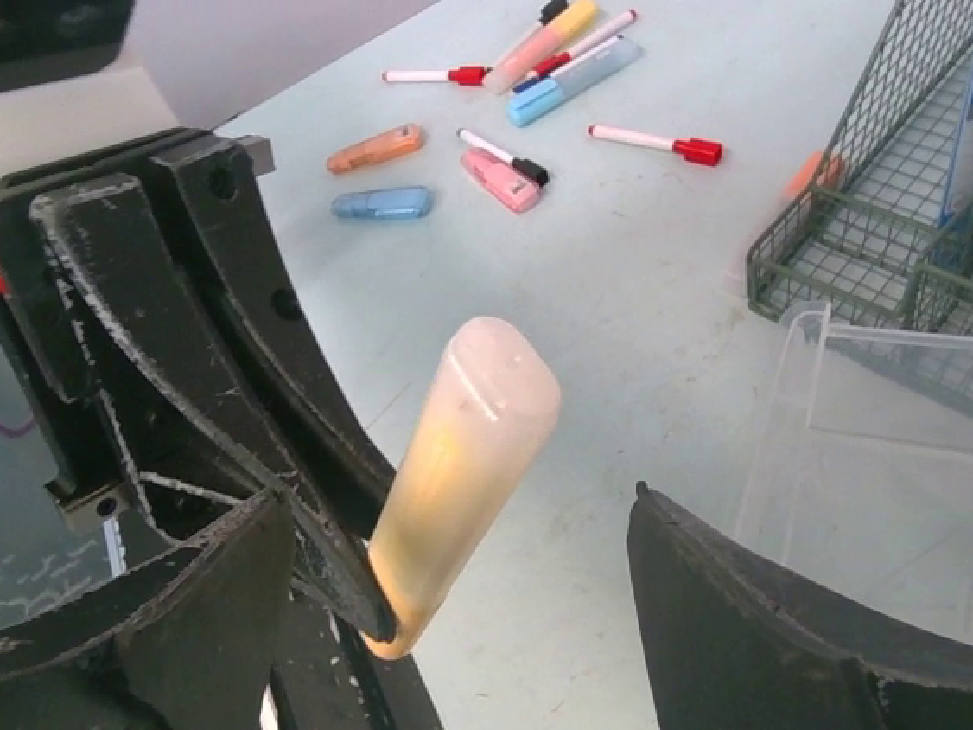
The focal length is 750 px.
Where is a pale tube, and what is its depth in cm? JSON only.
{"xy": [489, 416], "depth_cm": 11.8}
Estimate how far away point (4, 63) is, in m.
0.151
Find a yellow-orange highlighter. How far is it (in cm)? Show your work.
Location: (398, 142)
Edges: (326, 166), (425, 133)
Span in the image = √((425 - 326)² + (166 - 133)²) = 104 px
Real span ≈ 9.0 cm
Distance = focal length × real span / span in the image = 750 × 9.0 / 104 = 64.9 cm
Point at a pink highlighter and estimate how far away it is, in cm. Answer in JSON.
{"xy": [505, 182], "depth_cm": 56.3}
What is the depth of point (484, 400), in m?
0.118
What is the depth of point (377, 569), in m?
0.176
